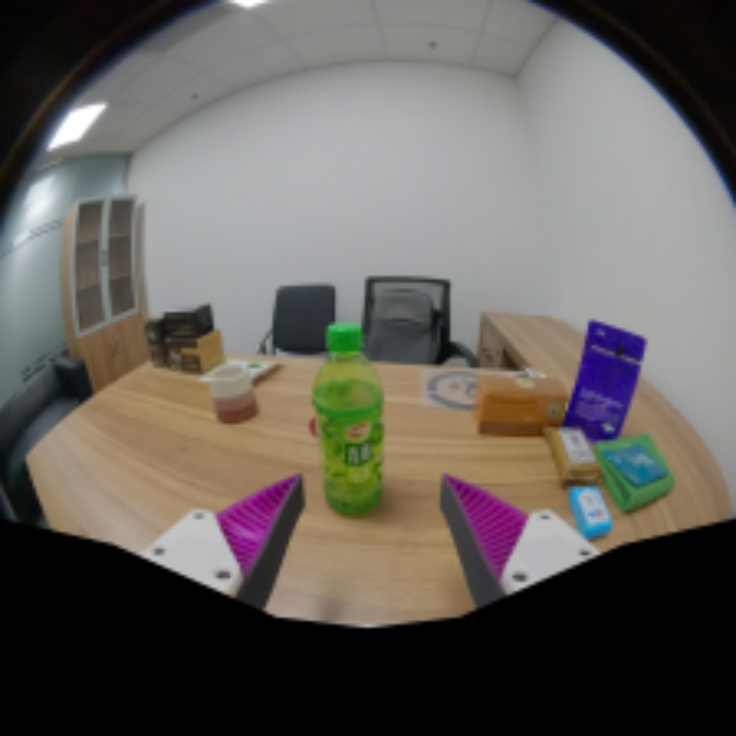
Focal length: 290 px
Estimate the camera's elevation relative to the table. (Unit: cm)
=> 26.3cm.
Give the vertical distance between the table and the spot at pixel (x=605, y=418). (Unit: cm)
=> 4.6cm.
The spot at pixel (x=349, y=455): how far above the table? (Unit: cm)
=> 9.3cm.
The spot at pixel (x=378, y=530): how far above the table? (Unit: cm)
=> 0.0cm.
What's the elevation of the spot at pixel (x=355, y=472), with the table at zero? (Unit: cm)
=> 7.1cm.
